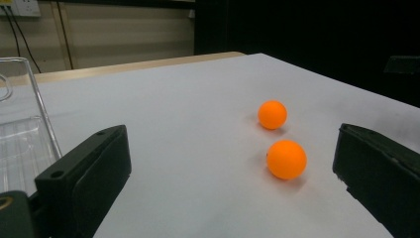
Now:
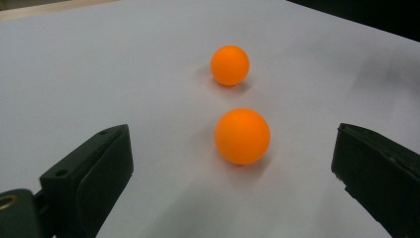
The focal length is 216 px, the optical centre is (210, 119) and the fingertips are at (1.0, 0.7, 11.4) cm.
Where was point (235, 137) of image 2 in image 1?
[283, 157]
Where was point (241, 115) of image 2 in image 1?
[286, 143]
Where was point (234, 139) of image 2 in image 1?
[282, 158]
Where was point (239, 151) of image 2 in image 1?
[285, 167]
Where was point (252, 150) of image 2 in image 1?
[294, 168]
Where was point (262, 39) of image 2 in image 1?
[294, 98]
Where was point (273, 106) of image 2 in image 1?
[305, 146]
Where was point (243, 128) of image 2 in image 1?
[288, 151]
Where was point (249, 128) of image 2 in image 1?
[292, 152]
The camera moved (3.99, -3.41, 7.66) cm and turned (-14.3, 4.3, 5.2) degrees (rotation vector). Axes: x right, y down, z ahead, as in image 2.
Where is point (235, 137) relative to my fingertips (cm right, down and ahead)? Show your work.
In image 1: (283, 157)
Lens distortion: small
Without the rotation = (283, 157) rotated by (14.3, -4.3, -5.2) degrees = (265, 97)
Parallax in y = 97 - 137 = -40 px
Pixels from centre = 97 - 119 = -22 px
Depth = (focal length · move down - pixels from centre · move ahead) / parallax = (216 · (-3.41) - (-22) · 7.66) / (-40) = (-736.56 - (-168.52)) / (-40) = -568.04 / (-40) = 14.2 cm
Right of the camera = (x - centre x) · depth / focal length = (235 - 210) · 14.2 / 216 = 1.6 cm
Down from the camera = (y - centre y) · depth / focal length = (137 - 119) · 14.2 / 216 = 1.2 cm
From the fingertips = (right, down, depth) - fingertips = (1.6, 1.2, 14.2) - (1.0, 0.7, 11.4) = (0.6, 0.5, 2.8) cm
Between the fingers? no
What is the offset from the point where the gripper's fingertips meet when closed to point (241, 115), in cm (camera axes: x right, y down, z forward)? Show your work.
In image 1: (286, 143)
Lens distortion: small
Without the rotation = (286, 143) rotated by (14.3, -4.3, -5.2) degrees = (268, 83)
Parallax in y = 83 - 115 = -32 px
Pixels from centre = 83 - 119 = -36 px
Depth = (focal length · move down - pixels from centre · move ahead) / parallax = (216 · (-3.41) - (-36) · 7.66) / (-32) = (-736.56 - (-275.76)) / (-32) = -460.8 / (-32) = 14.4 cm
Right of the camera = (x - centre x) · depth / focal length = (241 - 210) · 14.4 / 216 = 2.1 cm
Down from the camera = (y - centre y) · depth / focal length = (115 - 119) · 14.4 / 216 = -0.3 cm
From the fingertips = (right, down, depth) - fingertips = (2.1, -0.3, 14.4) - (1.0, 0.7, 11.4) = (1.1, -1.0, 3.0) cm
Between the fingers? no
